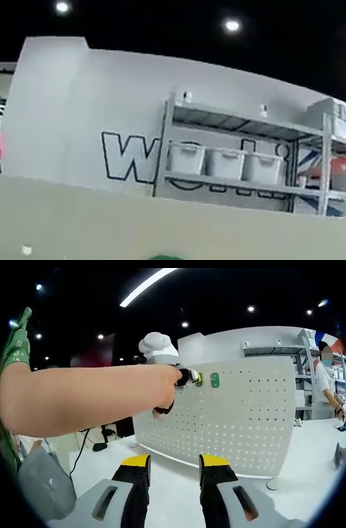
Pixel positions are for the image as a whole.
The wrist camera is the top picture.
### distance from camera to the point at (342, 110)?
Along the camera's viewing axis, the point at (342, 110) is 2.38 meters out.

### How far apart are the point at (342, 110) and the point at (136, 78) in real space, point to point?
A string stretched from the point at (342, 110) to the point at (136, 78) would measure 2.25 meters.

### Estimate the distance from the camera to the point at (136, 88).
The camera sees the point at (136, 88) at a depth of 2.67 meters.

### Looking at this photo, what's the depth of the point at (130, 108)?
The point at (130, 108) appears at a camera distance of 2.61 meters.

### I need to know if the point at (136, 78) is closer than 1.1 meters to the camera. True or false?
false

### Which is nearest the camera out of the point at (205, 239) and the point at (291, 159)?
Between the point at (205, 239) and the point at (291, 159), the one more in the foreground is the point at (205, 239).

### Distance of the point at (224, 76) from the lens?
Relative to the camera, the point at (224, 76) sits at a depth of 2.83 meters.

